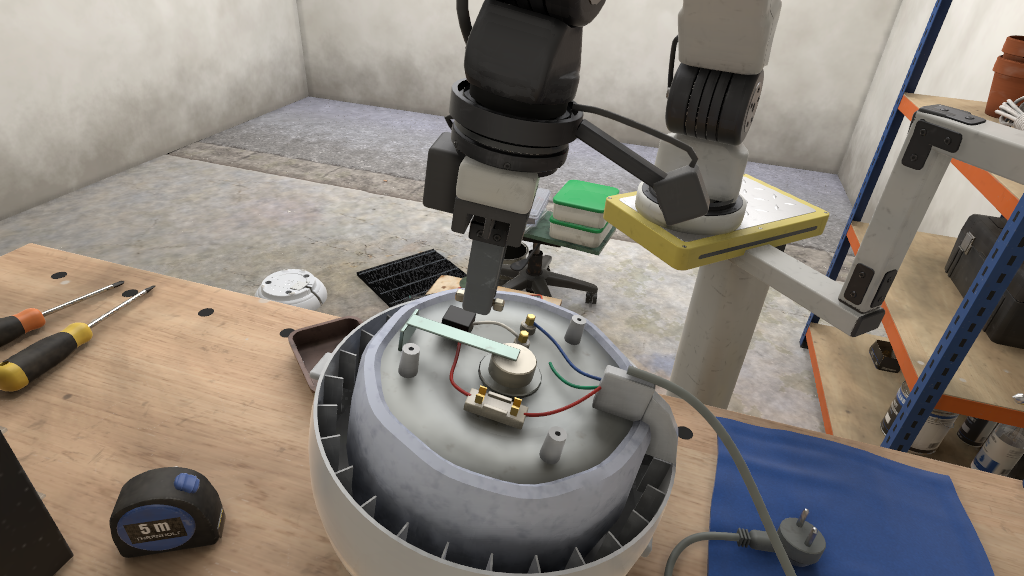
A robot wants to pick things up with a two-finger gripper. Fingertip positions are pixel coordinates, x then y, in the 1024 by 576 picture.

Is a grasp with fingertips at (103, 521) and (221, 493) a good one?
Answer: Yes

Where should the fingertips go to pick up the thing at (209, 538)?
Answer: [[100, 520], [224, 503]]

